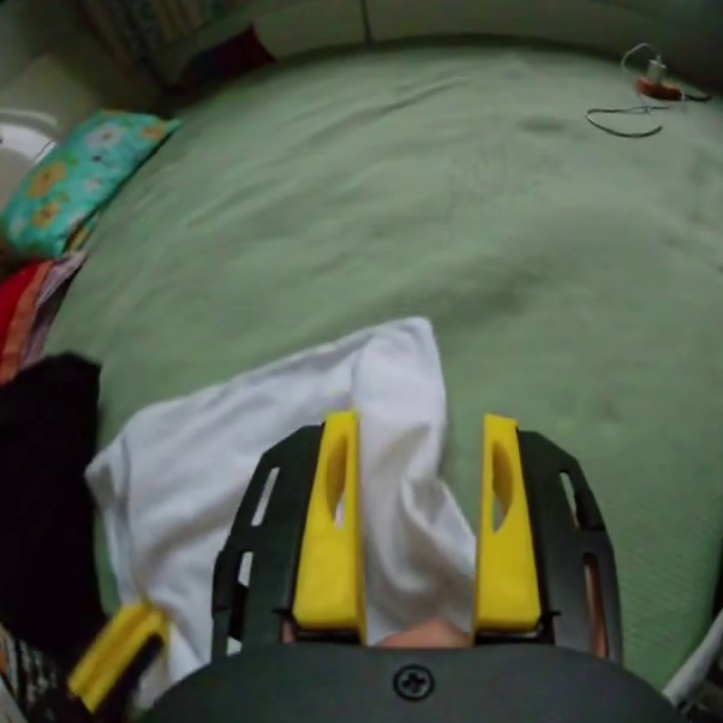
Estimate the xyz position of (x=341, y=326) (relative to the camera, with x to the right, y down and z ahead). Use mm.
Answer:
(-18, -32, 307)

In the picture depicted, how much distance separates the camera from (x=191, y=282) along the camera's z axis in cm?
41.0

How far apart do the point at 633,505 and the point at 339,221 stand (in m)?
0.401

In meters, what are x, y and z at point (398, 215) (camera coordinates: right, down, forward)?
(0.036, -0.164, 0.362)

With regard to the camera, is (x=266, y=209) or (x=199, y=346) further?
(x=266, y=209)

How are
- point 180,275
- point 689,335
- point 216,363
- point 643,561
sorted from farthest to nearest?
point 180,275, point 216,363, point 689,335, point 643,561

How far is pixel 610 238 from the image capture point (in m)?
0.281

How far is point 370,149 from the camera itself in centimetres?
45.5

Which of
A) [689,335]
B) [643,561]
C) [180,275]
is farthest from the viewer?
[180,275]

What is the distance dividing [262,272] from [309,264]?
0.190ft

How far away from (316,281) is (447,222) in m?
0.149

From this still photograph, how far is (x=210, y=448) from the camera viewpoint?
0.285 meters

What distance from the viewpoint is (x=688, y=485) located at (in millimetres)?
158

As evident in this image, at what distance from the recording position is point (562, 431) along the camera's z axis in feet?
0.698

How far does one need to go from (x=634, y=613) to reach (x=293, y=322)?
37.8 cm

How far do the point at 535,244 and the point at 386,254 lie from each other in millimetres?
149

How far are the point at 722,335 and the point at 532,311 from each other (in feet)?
0.658

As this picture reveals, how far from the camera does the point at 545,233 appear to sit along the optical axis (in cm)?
30.1

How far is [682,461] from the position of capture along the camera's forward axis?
0.550ft

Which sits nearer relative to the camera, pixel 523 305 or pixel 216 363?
pixel 523 305

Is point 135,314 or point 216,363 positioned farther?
point 135,314

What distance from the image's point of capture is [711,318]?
20.8cm

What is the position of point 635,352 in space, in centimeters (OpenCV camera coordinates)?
(22.6, -1.8, 22.0)
